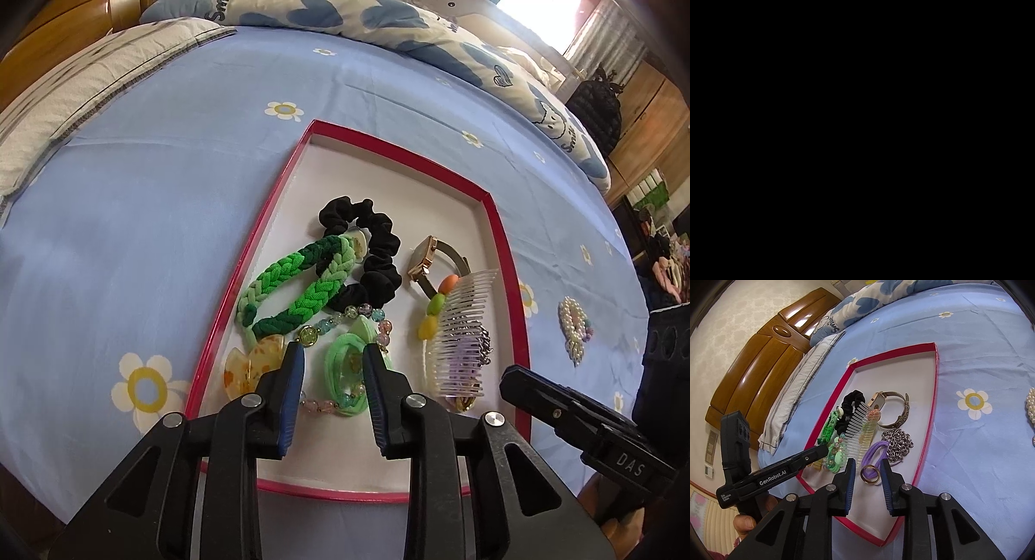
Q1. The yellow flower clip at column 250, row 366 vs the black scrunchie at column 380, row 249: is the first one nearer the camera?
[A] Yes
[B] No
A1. A

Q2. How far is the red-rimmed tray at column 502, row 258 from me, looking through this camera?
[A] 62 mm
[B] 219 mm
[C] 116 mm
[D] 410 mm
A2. B

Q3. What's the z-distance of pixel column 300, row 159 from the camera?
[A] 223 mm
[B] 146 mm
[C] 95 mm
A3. A

